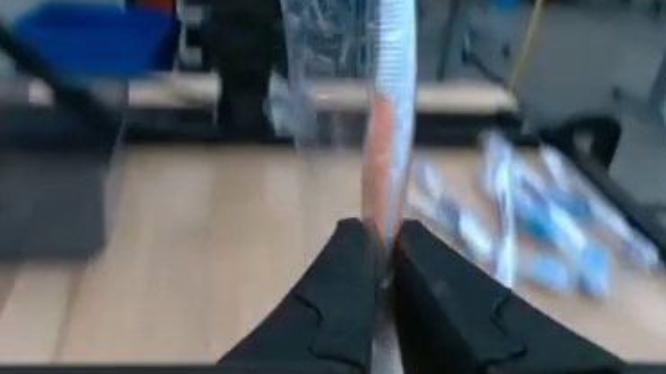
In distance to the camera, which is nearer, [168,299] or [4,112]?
[168,299]

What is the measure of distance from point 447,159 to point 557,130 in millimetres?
142

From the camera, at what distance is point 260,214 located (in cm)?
52.5

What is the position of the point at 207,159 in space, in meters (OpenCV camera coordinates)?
(-0.128, -0.029, 0.592)

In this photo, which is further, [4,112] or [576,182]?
[576,182]

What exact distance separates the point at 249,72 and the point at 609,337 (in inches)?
15.54

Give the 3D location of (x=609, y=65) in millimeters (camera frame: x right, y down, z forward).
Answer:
(1678, -742, 3521)

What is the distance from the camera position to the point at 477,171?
0.621 m

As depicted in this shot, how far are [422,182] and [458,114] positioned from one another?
15.4cm

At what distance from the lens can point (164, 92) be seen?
0.679 meters

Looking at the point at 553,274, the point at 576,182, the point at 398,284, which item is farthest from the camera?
the point at 576,182

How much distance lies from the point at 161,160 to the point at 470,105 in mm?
391

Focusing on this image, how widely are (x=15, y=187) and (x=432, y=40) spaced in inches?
126.64

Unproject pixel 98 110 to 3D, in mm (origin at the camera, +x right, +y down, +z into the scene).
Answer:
(-228, -74, 554)

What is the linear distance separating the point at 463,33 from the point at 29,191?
8.054 ft

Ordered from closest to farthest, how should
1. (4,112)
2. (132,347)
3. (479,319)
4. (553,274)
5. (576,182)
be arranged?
(479,319)
(132,347)
(553,274)
(4,112)
(576,182)

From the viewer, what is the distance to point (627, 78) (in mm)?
3365

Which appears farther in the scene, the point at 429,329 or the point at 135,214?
the point at 135,214

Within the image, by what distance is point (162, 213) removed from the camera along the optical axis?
1.672 feet

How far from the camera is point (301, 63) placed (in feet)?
0.370

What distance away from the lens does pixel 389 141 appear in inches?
3.99

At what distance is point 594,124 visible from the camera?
0.680m

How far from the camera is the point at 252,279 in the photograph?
452 millimetres
